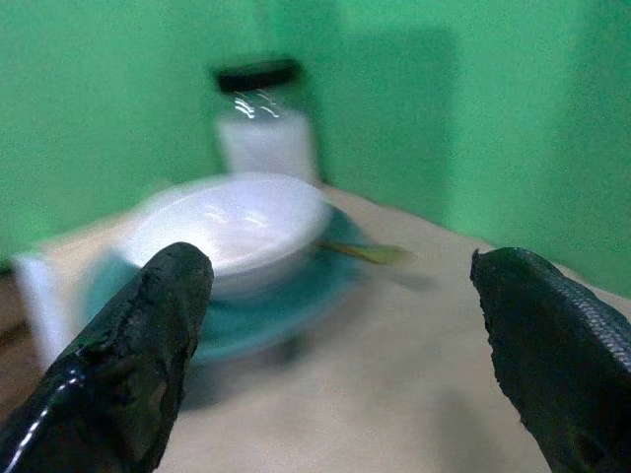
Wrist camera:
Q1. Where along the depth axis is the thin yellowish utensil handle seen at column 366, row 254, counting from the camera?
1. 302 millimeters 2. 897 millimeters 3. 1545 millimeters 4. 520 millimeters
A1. 1

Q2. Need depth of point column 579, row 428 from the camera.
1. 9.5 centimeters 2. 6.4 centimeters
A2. 2

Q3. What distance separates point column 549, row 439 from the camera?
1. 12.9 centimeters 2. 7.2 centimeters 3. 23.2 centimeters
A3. 2

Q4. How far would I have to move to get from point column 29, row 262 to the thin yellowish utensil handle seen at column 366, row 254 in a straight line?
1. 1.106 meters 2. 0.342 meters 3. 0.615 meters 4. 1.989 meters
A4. 2

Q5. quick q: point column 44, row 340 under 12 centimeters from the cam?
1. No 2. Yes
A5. 1

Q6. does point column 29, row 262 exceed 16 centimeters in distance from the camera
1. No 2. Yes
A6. 2

